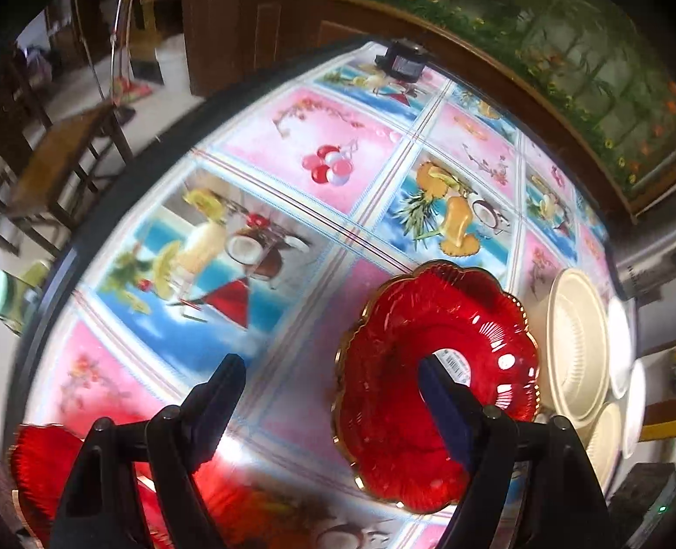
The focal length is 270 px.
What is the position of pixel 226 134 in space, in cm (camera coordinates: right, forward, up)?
(-9.4, 19.4, 12.2)

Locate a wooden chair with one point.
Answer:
(52,165)

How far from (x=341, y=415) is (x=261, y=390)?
49 mm

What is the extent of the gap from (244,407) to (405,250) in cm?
14.9

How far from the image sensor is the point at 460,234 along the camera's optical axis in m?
0.210

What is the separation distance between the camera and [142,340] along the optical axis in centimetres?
12.9

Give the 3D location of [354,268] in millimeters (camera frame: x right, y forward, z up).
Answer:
(11, 176, 4)

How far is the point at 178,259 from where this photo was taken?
0.496 feet

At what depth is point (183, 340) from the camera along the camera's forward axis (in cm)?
13.6

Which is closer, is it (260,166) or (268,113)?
(260,166)

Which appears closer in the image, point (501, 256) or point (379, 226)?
point (379, 226)

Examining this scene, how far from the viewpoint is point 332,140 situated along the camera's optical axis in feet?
0.705

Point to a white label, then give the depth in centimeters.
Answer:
(457, 363), 16.8 centimeters

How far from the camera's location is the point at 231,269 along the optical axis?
0.157 m

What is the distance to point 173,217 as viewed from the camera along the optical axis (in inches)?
6.28

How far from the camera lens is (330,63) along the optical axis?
27.4 centimetres

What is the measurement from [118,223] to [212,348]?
0.123 meters

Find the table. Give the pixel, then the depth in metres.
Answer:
[265, 295], 0.157 metres

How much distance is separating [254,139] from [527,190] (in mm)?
323
